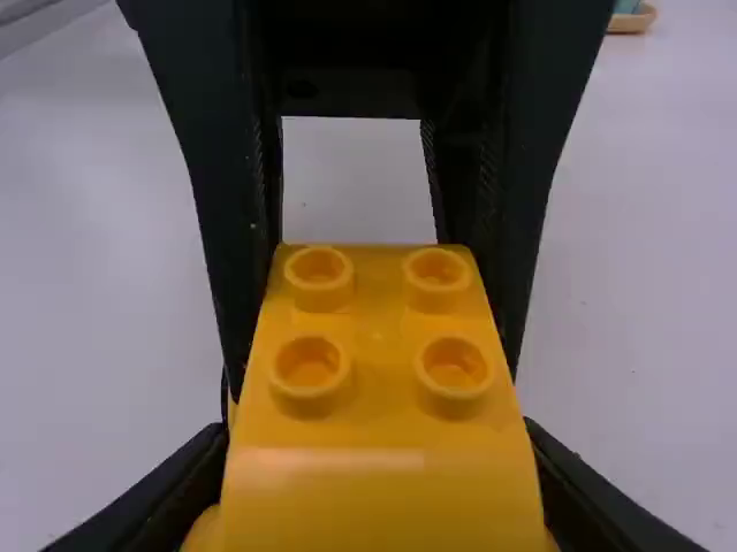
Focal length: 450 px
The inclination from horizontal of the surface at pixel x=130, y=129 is 0 deg.
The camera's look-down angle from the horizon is 42 deg.
